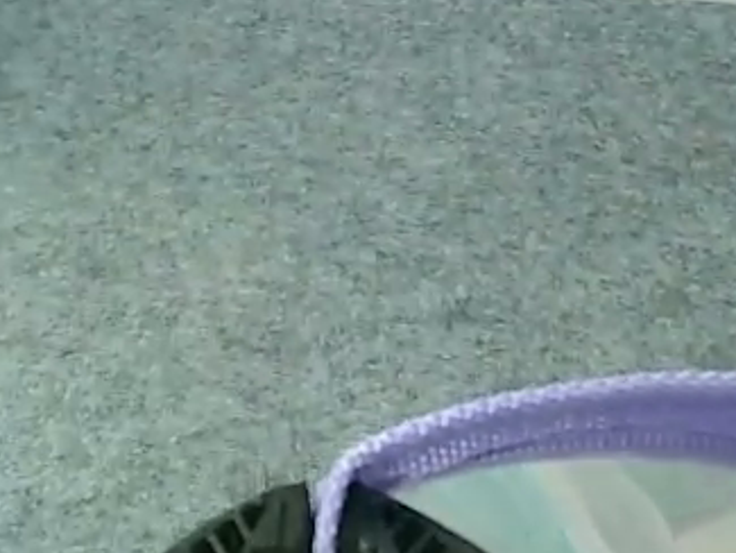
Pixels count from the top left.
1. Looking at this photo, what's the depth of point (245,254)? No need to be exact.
40 cm
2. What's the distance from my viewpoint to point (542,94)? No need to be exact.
45 cm
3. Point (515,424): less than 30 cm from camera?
yes
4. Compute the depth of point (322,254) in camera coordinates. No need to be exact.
40 cm
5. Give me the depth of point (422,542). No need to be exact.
12 cm
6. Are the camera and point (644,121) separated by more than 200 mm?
yes
